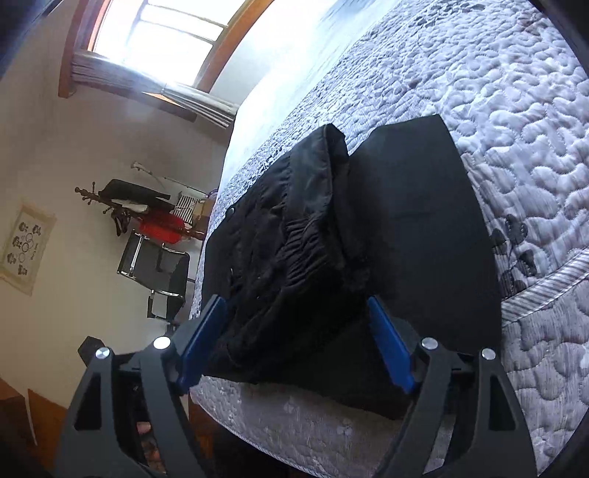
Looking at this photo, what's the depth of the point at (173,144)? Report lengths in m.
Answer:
2.33
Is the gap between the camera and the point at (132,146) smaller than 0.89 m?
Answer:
No
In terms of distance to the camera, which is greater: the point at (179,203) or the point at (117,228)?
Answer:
point at (179,203)
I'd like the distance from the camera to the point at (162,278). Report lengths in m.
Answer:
1.86
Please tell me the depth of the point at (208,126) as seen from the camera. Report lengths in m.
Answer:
2.22
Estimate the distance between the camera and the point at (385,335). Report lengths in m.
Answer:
0.09
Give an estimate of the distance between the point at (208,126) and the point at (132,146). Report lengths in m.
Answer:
1.12
